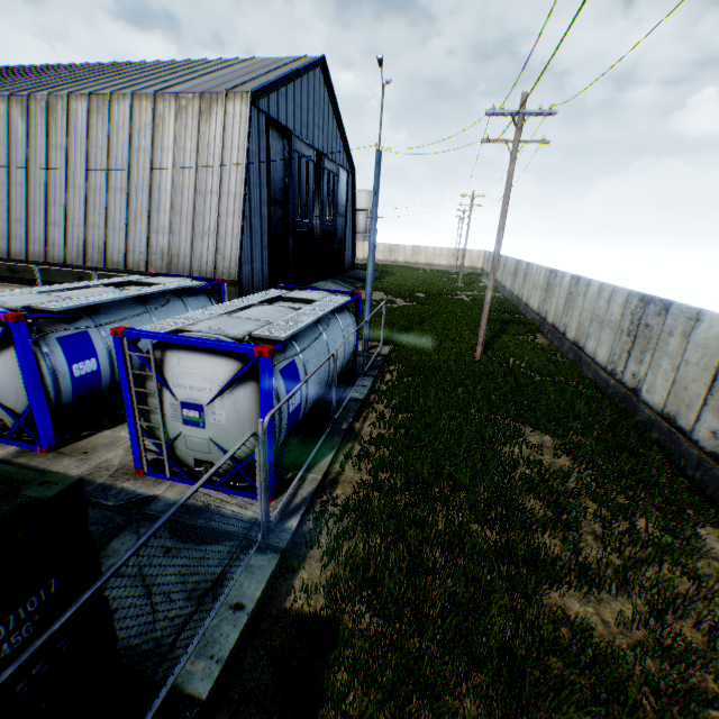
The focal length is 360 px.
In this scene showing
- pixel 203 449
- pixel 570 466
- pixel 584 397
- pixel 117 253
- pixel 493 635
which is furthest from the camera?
pixel 117 253

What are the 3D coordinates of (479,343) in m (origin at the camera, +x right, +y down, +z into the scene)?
(5.08, -0.69, 15.27)

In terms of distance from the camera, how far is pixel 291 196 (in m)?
25.3

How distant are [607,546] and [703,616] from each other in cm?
147

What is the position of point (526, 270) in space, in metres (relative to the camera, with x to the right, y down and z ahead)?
(12.83, -6.87, 27.66)

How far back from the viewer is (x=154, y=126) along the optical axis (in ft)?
65.5

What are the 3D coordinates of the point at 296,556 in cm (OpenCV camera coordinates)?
(-104, 322, 588)

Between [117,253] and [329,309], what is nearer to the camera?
[329,309]

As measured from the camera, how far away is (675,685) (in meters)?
4.25

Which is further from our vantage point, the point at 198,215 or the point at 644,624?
the point at 198,215

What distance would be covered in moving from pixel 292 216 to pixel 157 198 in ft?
28.8

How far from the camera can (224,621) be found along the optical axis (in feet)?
15.3

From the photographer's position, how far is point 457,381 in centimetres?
1301

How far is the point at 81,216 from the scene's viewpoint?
21438 mm

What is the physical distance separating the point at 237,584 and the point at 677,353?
11392 millimetres

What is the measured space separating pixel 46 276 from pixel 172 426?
23.5m

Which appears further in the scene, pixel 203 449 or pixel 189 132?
pixel 189 132

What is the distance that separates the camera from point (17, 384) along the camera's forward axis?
743 cm

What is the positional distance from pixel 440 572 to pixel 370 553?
1.10 metres

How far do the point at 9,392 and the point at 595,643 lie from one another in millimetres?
11057

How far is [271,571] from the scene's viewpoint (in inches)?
213

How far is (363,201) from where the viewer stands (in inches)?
2628

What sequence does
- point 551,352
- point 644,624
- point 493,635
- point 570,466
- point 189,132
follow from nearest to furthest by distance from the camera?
point 493,635 → point 644,624 → point 570,466 → point 551,352 → point 189,132
